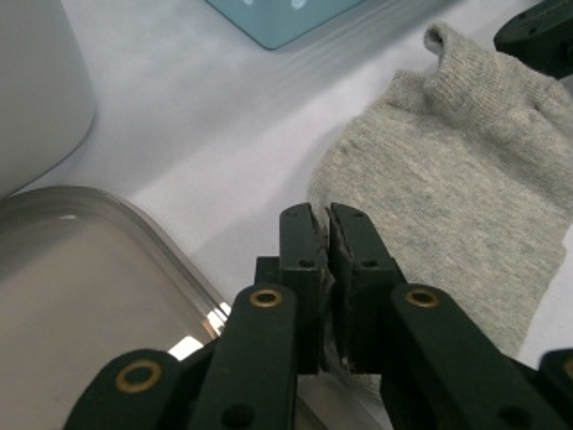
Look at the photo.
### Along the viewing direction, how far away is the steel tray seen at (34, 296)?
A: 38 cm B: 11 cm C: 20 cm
B

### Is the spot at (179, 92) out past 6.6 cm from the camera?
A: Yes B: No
A

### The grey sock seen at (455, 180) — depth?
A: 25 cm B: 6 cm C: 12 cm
C

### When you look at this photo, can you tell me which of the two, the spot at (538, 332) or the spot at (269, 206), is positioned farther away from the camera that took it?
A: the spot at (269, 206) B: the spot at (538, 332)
A

